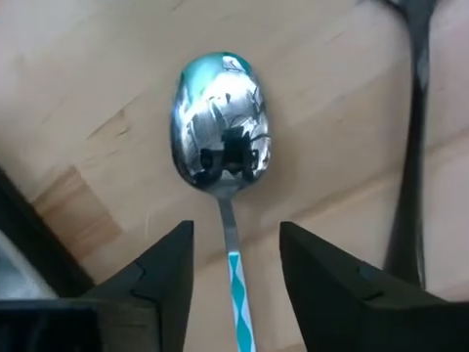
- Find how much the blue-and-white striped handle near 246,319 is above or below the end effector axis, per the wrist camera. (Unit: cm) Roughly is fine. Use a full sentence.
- Viewed through the wrist-mounted camera, the blue-and-white striped handle near 246,319 is displaced vertically from the gripper's boresight by 5 cm down.
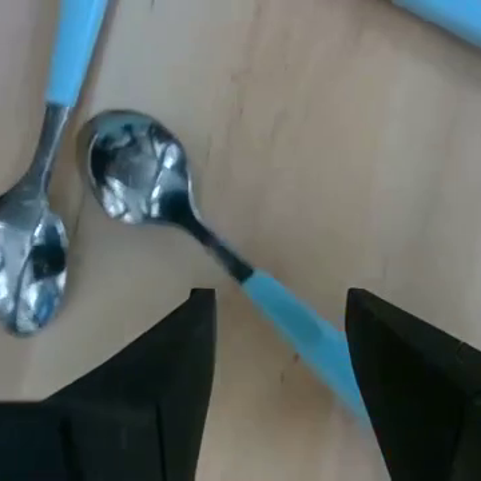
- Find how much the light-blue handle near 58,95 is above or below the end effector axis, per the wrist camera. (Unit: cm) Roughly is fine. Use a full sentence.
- Viewed through the wrist-mounted camera, the light-blue handle near 58,95 is displaced vertically from the gripper's boresight by 5 cm up.
